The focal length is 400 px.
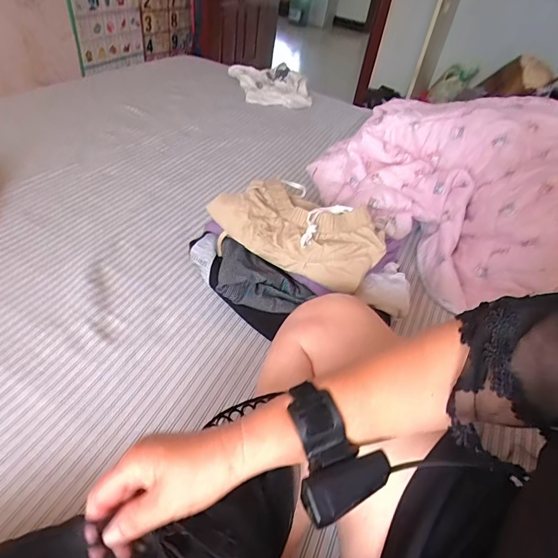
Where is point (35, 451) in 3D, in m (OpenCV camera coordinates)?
(-0.270, 0.192, 0.444)

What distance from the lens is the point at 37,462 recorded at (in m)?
0.436

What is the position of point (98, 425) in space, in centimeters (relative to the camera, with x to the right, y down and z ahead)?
(-21.4, 17.3, 47.4)

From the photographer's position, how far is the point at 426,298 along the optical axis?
29.02 inches

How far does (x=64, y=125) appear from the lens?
1083mm

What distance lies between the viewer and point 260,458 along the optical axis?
0.302m

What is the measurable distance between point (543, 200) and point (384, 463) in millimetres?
611

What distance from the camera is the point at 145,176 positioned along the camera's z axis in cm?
92.3

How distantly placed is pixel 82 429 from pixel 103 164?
26.75 inches

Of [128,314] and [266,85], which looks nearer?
[128,314]

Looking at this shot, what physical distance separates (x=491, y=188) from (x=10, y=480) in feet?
2.777

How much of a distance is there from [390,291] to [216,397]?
0.313 m

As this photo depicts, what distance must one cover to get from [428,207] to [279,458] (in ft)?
2.110

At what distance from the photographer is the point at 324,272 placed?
0.593m

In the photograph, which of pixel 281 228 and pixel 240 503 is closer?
pixel 240 503

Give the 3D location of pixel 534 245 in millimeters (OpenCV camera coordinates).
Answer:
(429, -56, 670)

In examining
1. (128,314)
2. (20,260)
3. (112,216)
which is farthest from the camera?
(112,216)

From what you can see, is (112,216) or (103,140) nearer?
(112,216)

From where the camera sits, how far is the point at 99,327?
580 mm

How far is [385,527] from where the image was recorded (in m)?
0.355

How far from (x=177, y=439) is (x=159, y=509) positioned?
47 mm

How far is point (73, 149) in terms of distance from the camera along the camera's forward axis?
1.013 m

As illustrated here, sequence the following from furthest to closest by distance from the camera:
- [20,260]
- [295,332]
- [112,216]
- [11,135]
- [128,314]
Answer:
[11,135] > [112,216] > [20,260] > [128,314] > [295,332]
